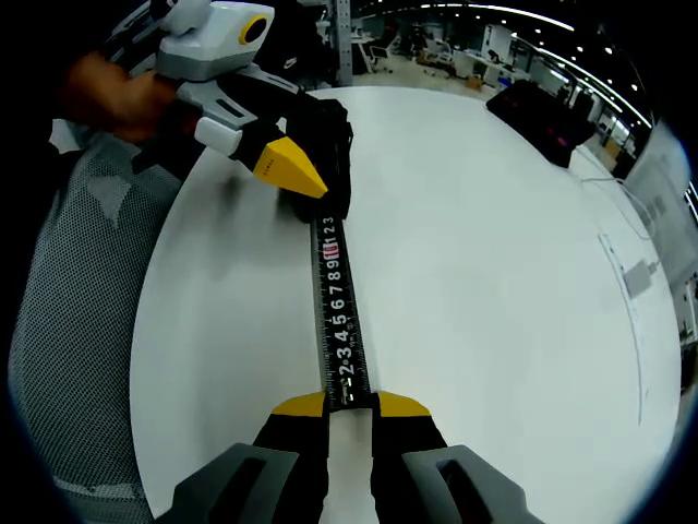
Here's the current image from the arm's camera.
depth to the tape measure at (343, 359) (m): 0.115
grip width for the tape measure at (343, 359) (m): 0.022
